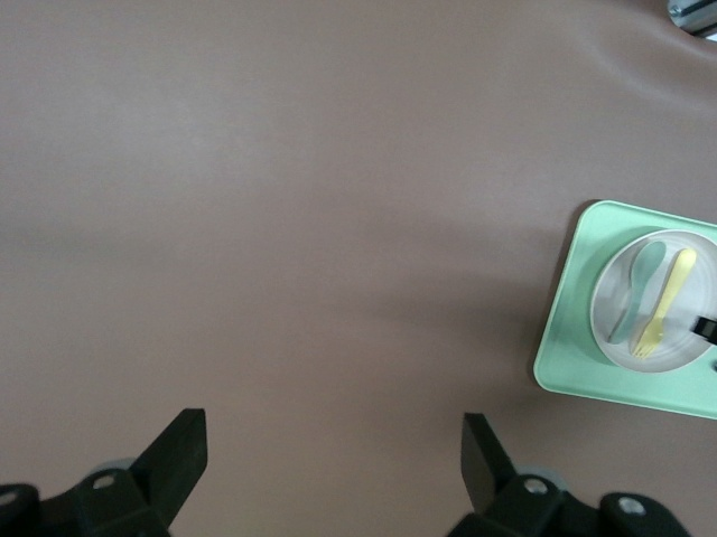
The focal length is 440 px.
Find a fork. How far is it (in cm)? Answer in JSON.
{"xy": [653, 332], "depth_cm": 57.2}
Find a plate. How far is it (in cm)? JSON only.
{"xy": [680, 347], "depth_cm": 58.7}
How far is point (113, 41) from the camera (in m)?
0.480
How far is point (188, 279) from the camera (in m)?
0.538
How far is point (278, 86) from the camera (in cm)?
50.2
